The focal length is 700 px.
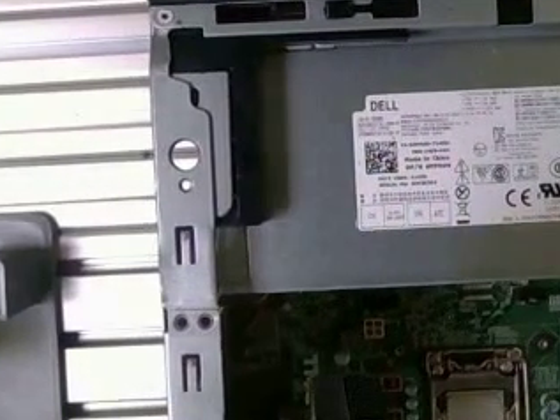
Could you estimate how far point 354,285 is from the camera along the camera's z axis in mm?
222

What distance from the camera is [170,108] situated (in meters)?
0.20

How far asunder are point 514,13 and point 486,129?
0.04 meters

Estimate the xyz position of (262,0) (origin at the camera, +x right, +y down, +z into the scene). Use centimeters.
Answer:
(-0.5, -6.3, 20.7)

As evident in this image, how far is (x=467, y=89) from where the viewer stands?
8.56 inches

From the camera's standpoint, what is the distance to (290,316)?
0.37 meters

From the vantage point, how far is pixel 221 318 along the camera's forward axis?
8.35 inches

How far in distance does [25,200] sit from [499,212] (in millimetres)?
263

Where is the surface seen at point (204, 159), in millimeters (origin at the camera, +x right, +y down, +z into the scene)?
(-22, -15, 206)

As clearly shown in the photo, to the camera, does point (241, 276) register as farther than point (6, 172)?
No

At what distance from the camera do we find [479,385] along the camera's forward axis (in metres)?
0.36

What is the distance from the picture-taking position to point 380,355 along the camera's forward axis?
14.42 inches

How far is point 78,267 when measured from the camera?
1.253 feet

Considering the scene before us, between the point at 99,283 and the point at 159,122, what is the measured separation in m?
0.20

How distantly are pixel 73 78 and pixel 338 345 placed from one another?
0.20 meters

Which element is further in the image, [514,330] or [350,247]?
[514,330]

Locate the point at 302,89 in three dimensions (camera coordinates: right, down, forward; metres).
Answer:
(0.007, -0.038, 0.218)

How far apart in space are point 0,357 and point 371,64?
0.897ft

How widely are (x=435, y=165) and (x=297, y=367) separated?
18.0 centimetres

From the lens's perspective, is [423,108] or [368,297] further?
[368,297]

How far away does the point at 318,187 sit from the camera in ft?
0.72
